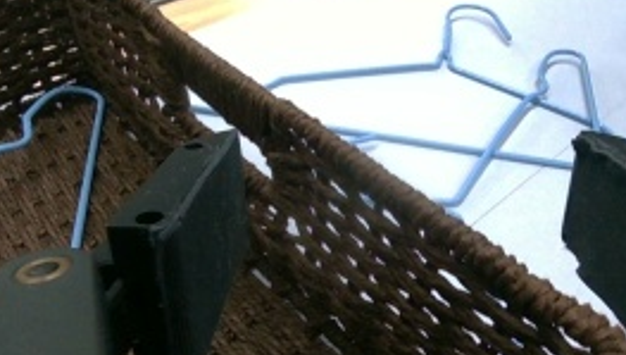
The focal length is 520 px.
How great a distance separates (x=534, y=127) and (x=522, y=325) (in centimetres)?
26.1

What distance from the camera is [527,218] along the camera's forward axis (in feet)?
0.999

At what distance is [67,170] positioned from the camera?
33.8cm

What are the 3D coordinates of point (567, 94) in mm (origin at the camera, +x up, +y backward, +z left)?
(67, -397, -204)

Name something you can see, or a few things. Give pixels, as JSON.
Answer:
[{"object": "hangers", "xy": [536, 101]}]

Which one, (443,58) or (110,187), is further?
(443,58)

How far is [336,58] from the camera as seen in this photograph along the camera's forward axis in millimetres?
436

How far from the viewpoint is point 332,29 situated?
46.7 cm

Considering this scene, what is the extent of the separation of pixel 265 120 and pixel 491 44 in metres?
0.314

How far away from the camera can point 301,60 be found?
432mm

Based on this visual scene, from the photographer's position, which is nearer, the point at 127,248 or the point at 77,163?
the point at 127,248

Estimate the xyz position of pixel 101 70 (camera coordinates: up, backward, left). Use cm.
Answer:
(6.8, -35.6, 13.5)

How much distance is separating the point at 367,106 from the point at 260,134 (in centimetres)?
18.5

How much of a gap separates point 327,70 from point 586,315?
0.328 m

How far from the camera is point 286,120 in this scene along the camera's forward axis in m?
0.199

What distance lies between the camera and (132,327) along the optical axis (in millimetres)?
81

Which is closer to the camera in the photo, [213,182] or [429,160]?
[213,182]

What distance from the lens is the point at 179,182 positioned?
90 millimetres
